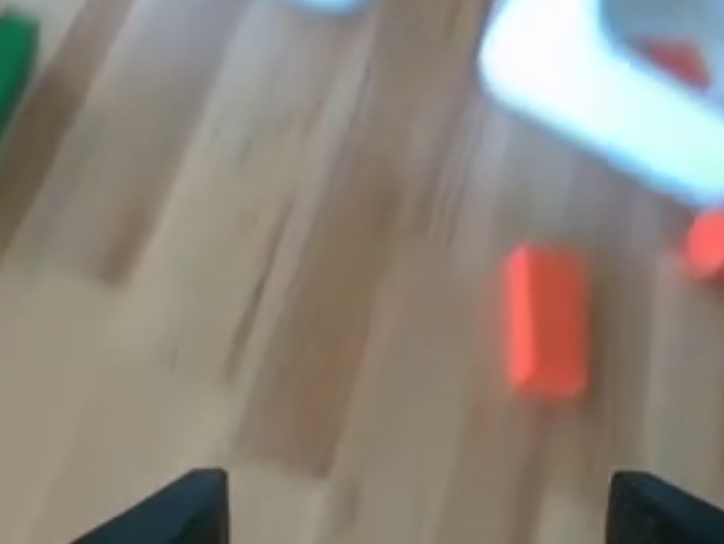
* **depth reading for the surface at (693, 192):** 44.4 cm.
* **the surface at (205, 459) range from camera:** 29.9 cm.
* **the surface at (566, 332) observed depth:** 36.4 cm.
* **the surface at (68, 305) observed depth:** 30.6 cm.
